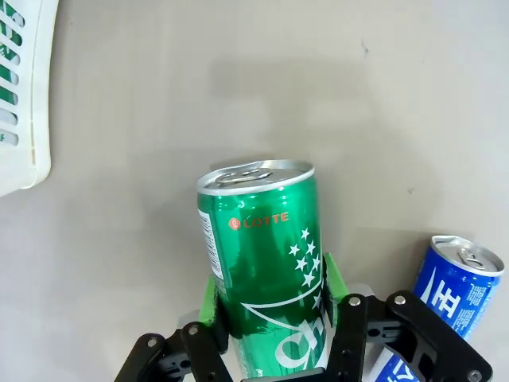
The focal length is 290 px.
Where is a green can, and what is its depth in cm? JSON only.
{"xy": [257, 206], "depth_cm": 10.3}
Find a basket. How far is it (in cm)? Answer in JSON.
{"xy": [21, 71], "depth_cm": 11.0}
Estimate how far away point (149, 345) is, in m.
0.10
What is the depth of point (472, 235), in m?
0.15
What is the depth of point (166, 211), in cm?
15.5
